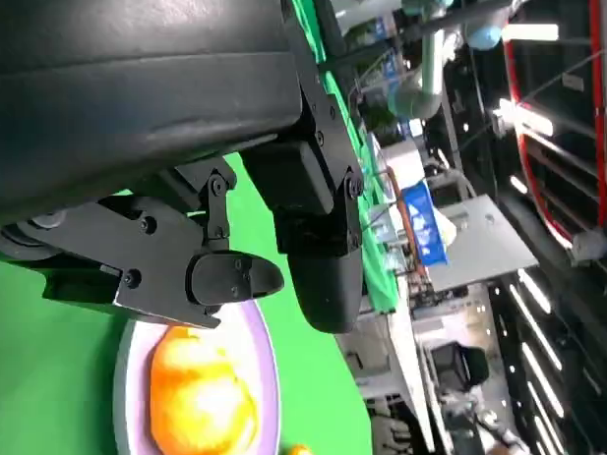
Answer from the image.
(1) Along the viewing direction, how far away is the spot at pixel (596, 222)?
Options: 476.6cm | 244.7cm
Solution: 476.6cm
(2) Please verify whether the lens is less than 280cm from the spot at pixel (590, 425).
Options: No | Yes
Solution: No
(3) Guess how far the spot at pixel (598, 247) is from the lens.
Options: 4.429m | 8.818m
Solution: 4.429m
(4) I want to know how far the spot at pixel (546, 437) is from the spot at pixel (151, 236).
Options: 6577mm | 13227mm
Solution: 6577mm
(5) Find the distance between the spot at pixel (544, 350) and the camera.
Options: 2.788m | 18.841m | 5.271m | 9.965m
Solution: 5.271m
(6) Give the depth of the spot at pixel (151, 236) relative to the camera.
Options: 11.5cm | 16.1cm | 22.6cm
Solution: 11.5cm
